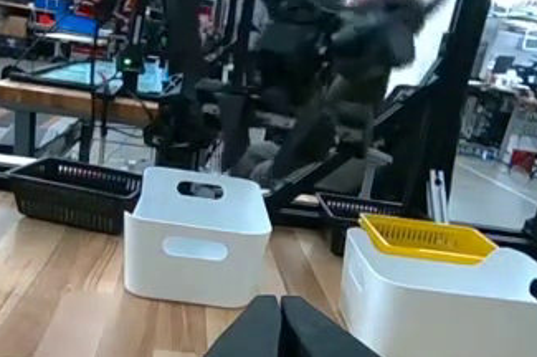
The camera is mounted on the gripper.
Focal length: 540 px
> the white basket located at (450, 318) less than 900 mm from the end effector fingertips
Answer in JSON.
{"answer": true}
